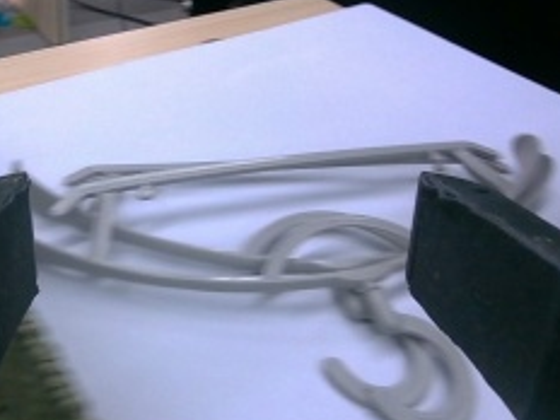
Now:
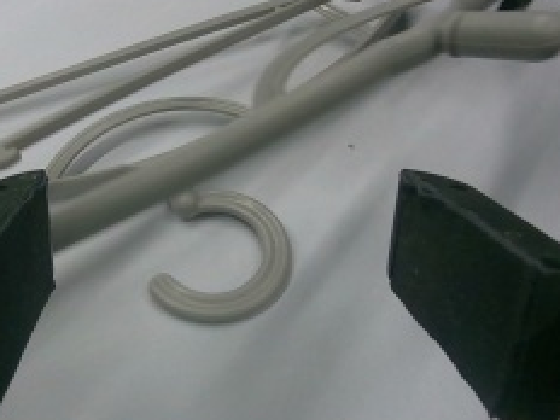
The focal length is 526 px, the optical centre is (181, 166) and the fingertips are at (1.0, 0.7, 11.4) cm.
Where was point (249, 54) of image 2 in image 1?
[409, 191]
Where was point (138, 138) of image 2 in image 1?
[320, 241]
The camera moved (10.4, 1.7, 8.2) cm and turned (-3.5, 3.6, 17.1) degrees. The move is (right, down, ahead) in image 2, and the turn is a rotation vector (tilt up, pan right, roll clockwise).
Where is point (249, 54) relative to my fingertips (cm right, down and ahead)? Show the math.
Match in image 1: (409, 191)
Lens distortion: small
Without the rotation = (409, 191) rotated by (3.5, -3.6, -17.1) degrees = (364, 97)
Parallax in x = 364 - 249 = 115 px
Pixels from centre = 364 - 181 = 183 px
Depth = (focal length * move right - pixels from centre * move ahead) / parallax = (526 * 10.4 - 183 * 8.2) / 115 = (5470.4 - 1500.6) / 115 = 3969.8 / 115 = 34.5 cm
Right of the camera = (x - centre x) * depth / focal length = (249 - 181) * 34.5 / 526 = 4.5 cm
Down from the camera = (y - centre y) * depth / focal length = (54 - 166) * 34.5 / 526 = -7.3 cm
From the fingertips = (right, down, depth) - fingertips = (4.5, -7.3, 34.5) - (1.0, 0.7, 11.4) = (3.5, -8.0, 23.1) cm
If I closed now, would that point be between the fingertips? no
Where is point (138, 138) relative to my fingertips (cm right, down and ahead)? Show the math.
Match in image 1: (320, 241)
Lens distortion: small
Without the rotation = (320, 241) rotated by (3.5, -3.6, -17.1) degrees = (296, 170)
Parallax in x = 296 - 138 = 158 px
Pixels from centre = 296 - 181 = 115 px
Depth = (focal length * move right - pixels from centre * move ahead) / parallax = (526 * 10.4 - 115 * 8.2) / 158 = (5470.4 - 943) / 158 = 4527.4 / 158 = 28.7 cm
Right of the camera = (x - centre x) * depth / focal length = (138 - 181) * 28.7 / 526 = -2.3 cm
Down from the camera = (y - centre y) * depth / focal length = (138 - 166) * 28.7 / 526 = -1.5 cm
From the fingertips = (right, down, depth) - fingertips = (-2.3, -1.5, 28.7) - (1.0, 0.7, 11.4) = (-3.3, -2.2, 17.3) cm
If I closed now, would that point be between the fingertips? no
